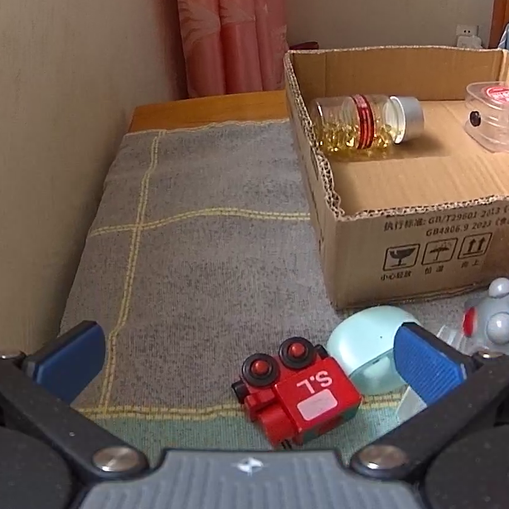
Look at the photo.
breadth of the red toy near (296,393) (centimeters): 5.2
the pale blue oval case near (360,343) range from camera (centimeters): 23.4
